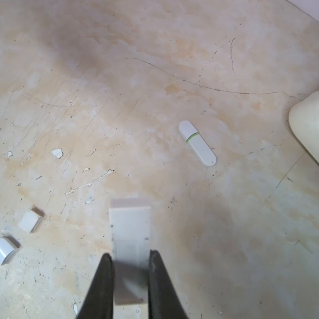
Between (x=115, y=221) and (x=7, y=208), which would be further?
(x=7, y=208)

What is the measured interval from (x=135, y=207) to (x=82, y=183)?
14.0 cm

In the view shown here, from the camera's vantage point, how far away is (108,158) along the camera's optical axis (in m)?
0.22

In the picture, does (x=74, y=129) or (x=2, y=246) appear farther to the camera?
(x=74, y=129)

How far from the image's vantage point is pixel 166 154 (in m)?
0.23

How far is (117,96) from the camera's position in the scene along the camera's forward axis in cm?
24.4

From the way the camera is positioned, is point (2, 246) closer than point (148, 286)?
No

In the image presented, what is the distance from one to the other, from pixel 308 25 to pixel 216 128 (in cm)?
24.9

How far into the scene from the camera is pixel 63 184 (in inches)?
7.76

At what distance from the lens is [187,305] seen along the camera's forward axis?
188mm

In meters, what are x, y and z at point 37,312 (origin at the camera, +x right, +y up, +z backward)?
(-0.112, -0.131, -0.160)

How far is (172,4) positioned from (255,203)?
0.31 m

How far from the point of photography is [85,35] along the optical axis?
266mm

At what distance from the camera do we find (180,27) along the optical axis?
0.986 feet

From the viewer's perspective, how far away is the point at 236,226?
0.725 ft

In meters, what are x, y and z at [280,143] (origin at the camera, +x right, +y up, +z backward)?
(0.145, 0.019, -0.263)

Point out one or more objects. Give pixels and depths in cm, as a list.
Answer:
- square white cap (30, 221): 17.4 cm
- squared plastic cover (130, 203): 8.5 cm
- rounded white cap (4, 249): 16.1 cm
- green-banded drive (197, 142): 23.6 cm
- table (245, 255): 21.3 cm

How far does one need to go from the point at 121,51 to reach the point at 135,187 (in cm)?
18.7
